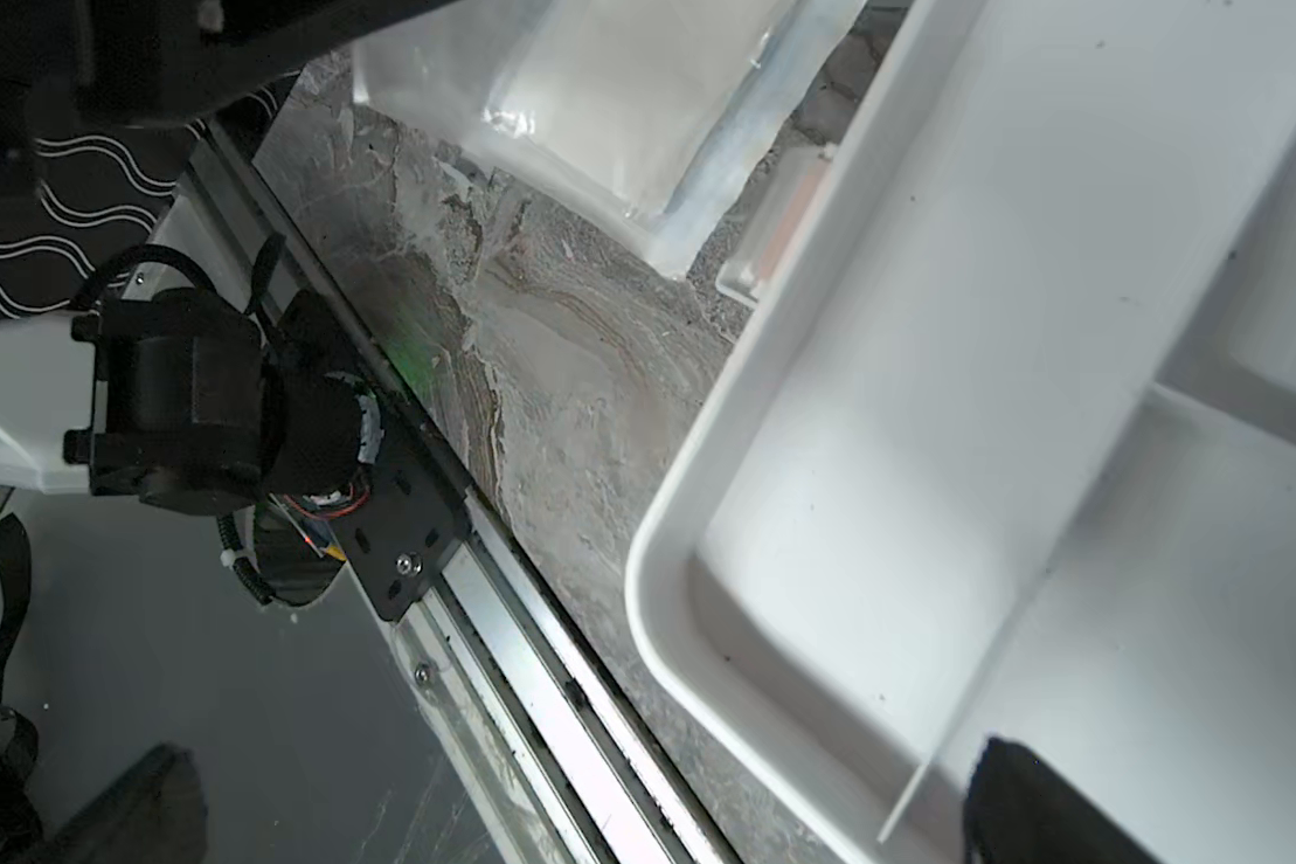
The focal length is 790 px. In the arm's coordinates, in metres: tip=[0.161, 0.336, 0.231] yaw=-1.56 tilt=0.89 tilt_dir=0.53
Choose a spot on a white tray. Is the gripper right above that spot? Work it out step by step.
White tray: pixel (1218, 457)
Going straight down, the gripper lands at: (854, 692)
Error right in the picture: about 0.079 m
Error up in the picture: about 0.048 m
Picture right, in the arm's axes = (cos(yaw), sin(yaw)) = (cos(-1.56), sin(-1.56)) = (0.011, -1.000)
Picture up, in the arm's axes = (-sin(yaw), cos(yaw)) = (1.000, 0.011)
Move = error right * picture right + error up * picture up = 0.079 * (0.011, -1.000) + 0.048 * (1.000, 0.011) = (0.049, -0.078) m
New position = tip + move = (0.161, 0.336) + (0.049, -0.078) = (0.210, 0.258) m
Length of the move = sqrt(0.049^2 + (-0.078)^2) = 0.092 m
Lined up (within 0.02 m)? 0.092 >= 0.02, so no
